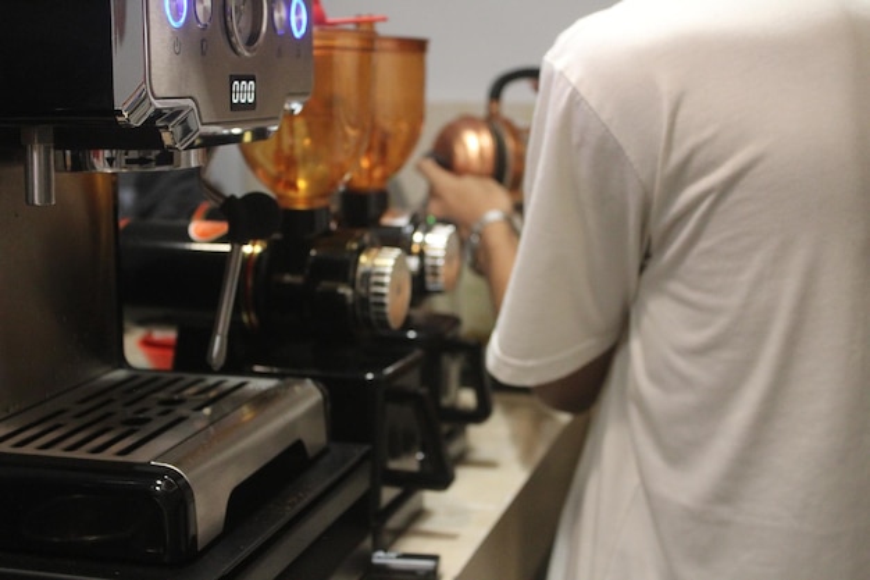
The z-distance from the camera to the t-shirt sleeve at <570, 244> is 175 centimetres.
Measured end to end, the grinder adjustment dial at <384, 287> is approximately 8 centimetres.
At full length, the orange plastic object at <321, 124> measures close to 20 centimetres.
Measured along its longest side, the t-shirt sleeve at <570, 244> is about 27 centimetres.
